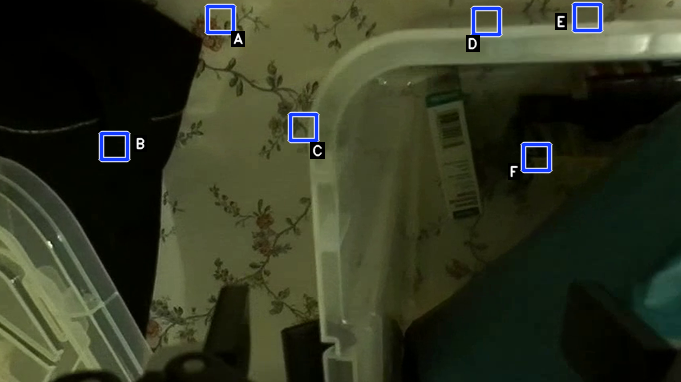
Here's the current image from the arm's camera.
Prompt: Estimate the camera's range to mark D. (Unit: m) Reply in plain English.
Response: I'd say 0.436 metres.

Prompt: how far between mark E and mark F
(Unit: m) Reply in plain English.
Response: About 0.101 metres, straight-line.

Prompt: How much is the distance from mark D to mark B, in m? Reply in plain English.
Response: The distance is about 0.272 metres.

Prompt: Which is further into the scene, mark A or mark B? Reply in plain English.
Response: Mark A is the farther one.

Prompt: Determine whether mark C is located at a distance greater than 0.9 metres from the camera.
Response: No.

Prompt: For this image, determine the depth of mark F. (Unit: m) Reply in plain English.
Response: 0.450 metres or so.

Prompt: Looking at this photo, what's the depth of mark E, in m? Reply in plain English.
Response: Its depth is about 0.431 metres.

